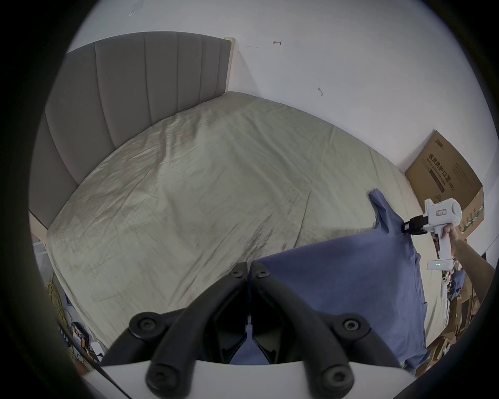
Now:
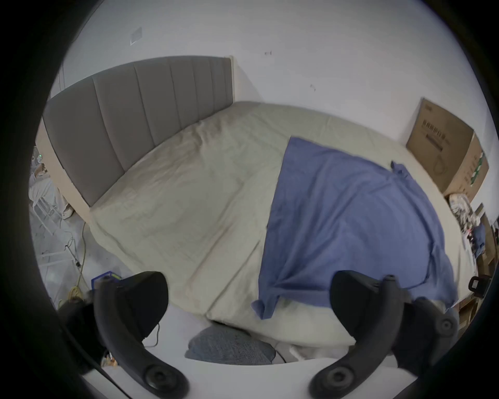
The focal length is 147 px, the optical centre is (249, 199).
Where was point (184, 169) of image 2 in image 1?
[133, 203]
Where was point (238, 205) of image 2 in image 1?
[193, 286]
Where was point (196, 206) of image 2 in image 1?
[142, 276]
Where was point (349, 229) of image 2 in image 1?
hidden
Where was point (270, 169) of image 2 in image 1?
[247, 222]
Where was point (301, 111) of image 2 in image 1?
[302, 116]
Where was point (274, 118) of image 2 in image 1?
[268, 123]
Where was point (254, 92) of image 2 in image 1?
[251, 84]
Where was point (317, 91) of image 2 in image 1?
[325, 96]
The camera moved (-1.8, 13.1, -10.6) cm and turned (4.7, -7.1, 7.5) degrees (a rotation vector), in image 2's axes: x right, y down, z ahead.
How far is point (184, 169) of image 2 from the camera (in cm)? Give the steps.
Match in image 1: (133, 203)
Lens distortion: too large to triangulate
Depth ≈ 35.5 cm
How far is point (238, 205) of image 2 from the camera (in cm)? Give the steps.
Match in image 1: (193, 286)
Lens distortion: too large to triangulate
Depth ≈ 27.5 cm
